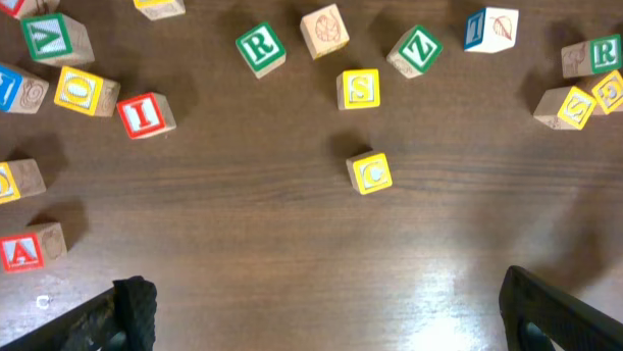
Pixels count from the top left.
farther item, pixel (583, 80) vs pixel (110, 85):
Pixel (583, 80).
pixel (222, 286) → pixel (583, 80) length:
40.9 cm.
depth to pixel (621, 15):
32.3 cm.
